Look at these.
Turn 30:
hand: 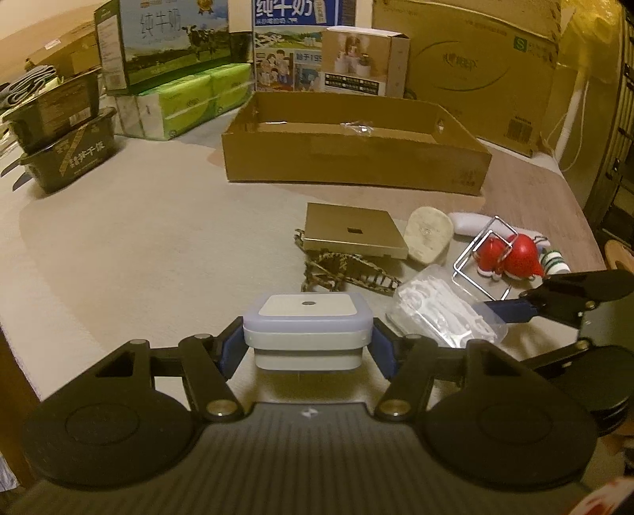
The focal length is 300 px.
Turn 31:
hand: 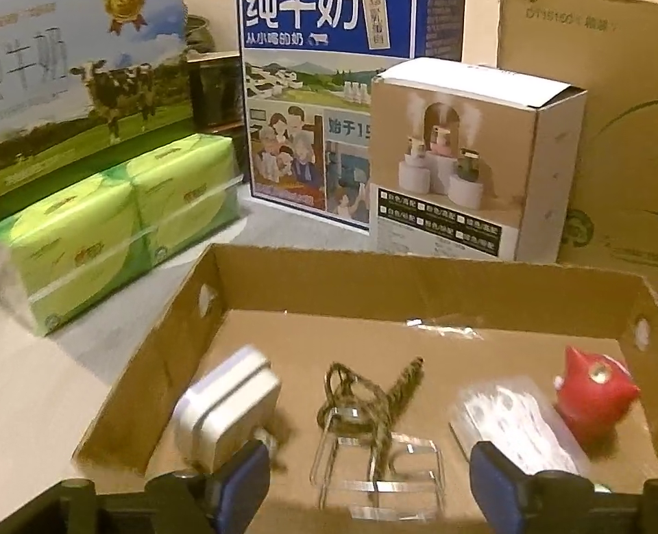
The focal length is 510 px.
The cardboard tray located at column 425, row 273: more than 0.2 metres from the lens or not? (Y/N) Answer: Y
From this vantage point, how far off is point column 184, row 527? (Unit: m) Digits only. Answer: 0.077
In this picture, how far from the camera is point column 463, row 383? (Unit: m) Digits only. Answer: 0.334
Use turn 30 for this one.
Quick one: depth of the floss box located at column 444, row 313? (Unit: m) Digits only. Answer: 0.191
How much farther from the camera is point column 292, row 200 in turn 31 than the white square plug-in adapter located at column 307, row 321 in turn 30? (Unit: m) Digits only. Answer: 0.457
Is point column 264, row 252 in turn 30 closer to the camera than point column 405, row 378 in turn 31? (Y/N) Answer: Y
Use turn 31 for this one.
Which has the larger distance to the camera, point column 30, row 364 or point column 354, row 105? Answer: point column 354, row 105
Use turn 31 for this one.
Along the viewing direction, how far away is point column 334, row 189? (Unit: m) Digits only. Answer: 0.533
